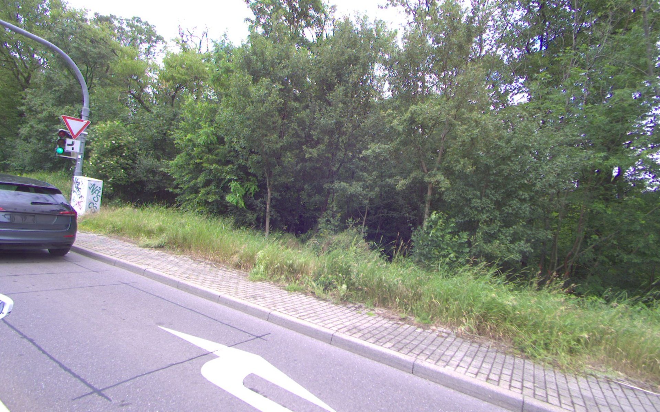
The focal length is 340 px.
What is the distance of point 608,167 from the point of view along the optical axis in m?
9.04

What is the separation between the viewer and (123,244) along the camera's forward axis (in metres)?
8.39

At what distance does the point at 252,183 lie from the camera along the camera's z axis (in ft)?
44.8

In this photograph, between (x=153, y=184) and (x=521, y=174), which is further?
(x=153, y=184)

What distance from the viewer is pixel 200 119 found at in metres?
14.6

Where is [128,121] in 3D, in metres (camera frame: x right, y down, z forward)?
(-10.73, -4.78, 17.91)

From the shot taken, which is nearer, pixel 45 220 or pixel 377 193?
pixel 45 220

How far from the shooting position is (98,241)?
855cm

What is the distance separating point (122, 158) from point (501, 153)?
16.4 meters

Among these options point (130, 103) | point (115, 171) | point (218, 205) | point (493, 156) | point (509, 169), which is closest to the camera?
point (509, 169)

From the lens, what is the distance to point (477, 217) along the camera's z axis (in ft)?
29.5

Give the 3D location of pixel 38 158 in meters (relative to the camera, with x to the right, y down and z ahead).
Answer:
(-17.98, -3.38, 20.83)

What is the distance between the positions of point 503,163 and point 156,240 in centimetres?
922

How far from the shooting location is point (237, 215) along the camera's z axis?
13424 millimetres

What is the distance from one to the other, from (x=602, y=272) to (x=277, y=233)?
11711mm

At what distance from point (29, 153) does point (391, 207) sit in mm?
22199

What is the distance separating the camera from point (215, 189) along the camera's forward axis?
13.4 m

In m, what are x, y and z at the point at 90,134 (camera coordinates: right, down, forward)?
(-12.27, -3.97, 17.24)

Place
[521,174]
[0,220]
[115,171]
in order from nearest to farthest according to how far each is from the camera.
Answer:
[0,220], [521,174], [115,171]

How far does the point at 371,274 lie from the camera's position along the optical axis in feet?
18.6

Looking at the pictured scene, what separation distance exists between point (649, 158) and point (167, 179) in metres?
18.6

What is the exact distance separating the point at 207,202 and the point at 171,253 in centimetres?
691

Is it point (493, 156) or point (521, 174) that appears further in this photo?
point (521, 174)
